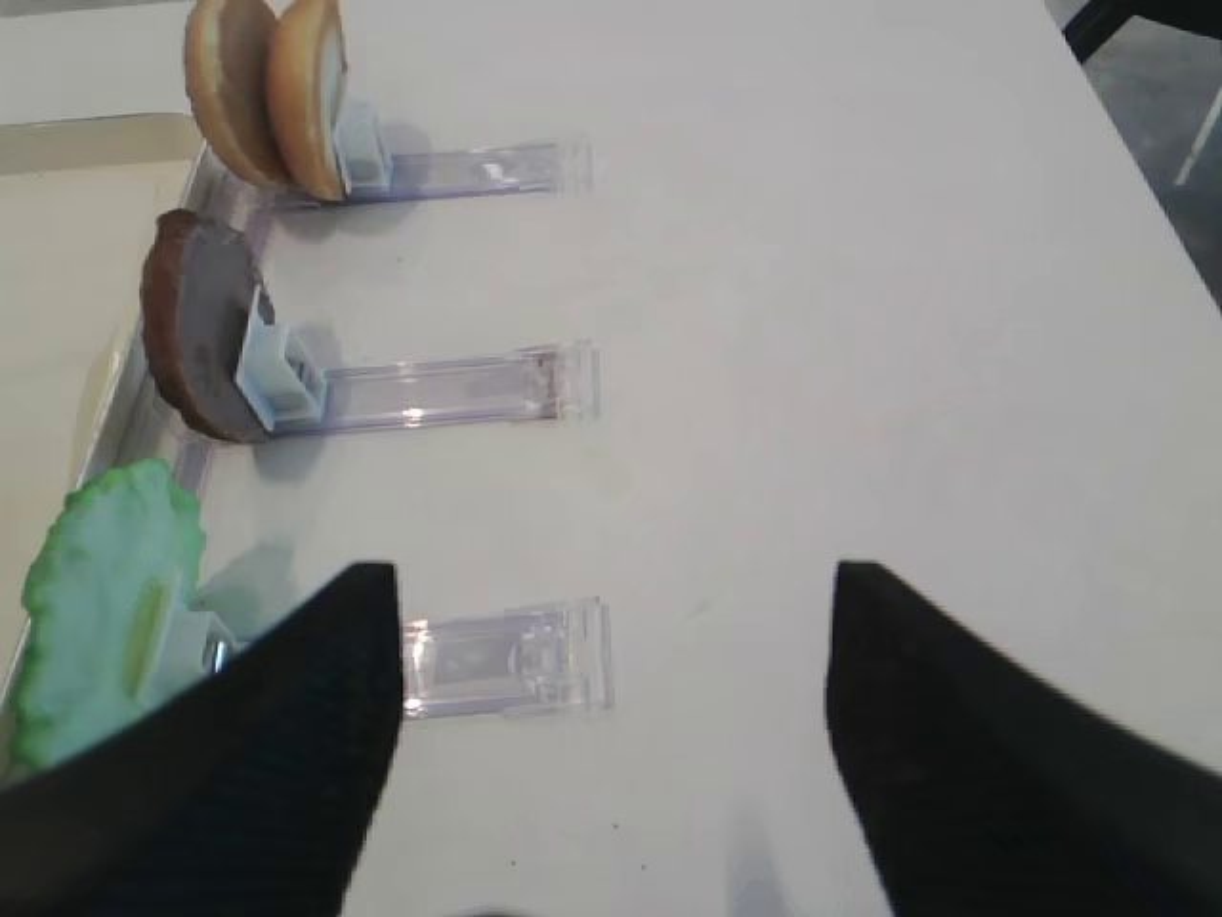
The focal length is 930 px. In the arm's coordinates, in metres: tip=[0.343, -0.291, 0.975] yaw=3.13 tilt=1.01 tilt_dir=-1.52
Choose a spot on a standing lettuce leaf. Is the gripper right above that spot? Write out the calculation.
Standing lettuce leaf: pixel (107, 610)
Spot straight below the gripper: (667, 902)
Offset right in the image ≈ -0.156 m
Offset up in the image ≈ 0.065 m
Image right, in the arm's axes = (cos(yaw), sin(yaw)) = (cos(3.13), sin(3.13)) = (-1.000, 0.012)
Image up, in the arm's axes = (-sin(yaw), cos(yaw)) = (-0.012, -1.000)
Move = offset right × image right + offset up × image up = -0.156 × (-1.000, 0.012) + 0.065 × (-0.012, -1.000) = (0.155, -0.067) m
Goal = tip + move = (0.343, -0.291) + (0.155, -0.067) = (0.498, -0.358) m
Length of the move = √(0.155² + (-0.067)²) = 0.169 m
Lined up (within 0.02 m)? 0.169 ≥ 0.02, so no
